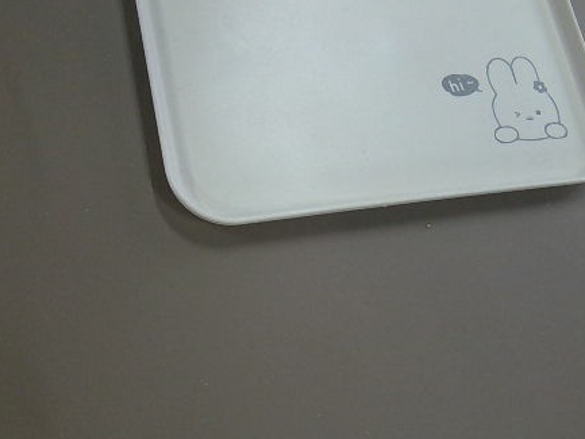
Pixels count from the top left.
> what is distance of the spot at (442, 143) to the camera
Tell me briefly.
That's 15.8 inches.
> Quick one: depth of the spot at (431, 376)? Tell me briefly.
Somewhere near 13.8 inches.
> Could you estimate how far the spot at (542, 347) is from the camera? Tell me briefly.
14.8 inches, roughly.
